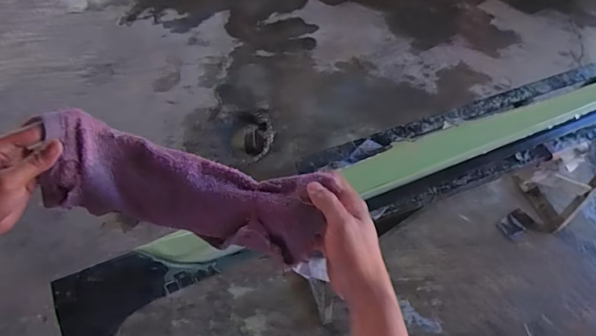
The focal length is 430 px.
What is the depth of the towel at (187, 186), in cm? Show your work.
Edges: (40, 116), (336, 189)
True size ≈ 34.5 cm
Size in pixels = √((336 − 40)² + (189 − 116)²) = 305 px
Depth = focal length × true size / size in pixels = 430 × 34.5 / 305 = 48.6 cm
